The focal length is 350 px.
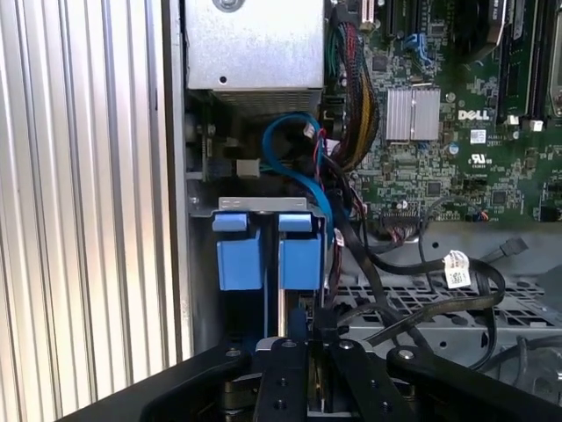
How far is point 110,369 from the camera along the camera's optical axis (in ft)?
1.185

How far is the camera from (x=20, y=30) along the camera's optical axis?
0.319m

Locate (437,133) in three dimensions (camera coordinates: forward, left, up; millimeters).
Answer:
(289, -131, 69)

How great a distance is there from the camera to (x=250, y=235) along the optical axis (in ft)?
0.591

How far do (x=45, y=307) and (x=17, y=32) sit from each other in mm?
267

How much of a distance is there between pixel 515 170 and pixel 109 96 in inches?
14.74

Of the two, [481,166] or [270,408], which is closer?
[270,408]

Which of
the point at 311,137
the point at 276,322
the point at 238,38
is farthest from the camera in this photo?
the point at 311,137

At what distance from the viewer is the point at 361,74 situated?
0.710 ft

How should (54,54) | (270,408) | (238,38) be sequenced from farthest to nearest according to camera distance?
(54,54), (238,38), (270,408)

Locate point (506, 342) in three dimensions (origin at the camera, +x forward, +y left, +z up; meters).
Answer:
(0.233, -0.152, -0.086)

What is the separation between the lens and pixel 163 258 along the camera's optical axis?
0.343 meters

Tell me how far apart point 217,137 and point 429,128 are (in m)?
0.188

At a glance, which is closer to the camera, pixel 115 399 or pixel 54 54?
pixel 115 399

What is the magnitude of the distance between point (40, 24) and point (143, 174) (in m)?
0.165

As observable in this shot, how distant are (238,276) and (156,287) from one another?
7.94 inches

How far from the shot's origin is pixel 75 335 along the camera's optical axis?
357mm

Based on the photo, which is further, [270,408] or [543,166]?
[543,166]

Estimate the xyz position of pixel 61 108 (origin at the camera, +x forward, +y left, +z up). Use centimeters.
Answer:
(32.7, 20.9, 10.2)

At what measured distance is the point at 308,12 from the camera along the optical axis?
15.2 centimetres

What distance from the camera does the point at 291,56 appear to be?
155mm

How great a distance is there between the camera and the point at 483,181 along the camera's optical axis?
29.4 cm

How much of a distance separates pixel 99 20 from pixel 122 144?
0.374ft
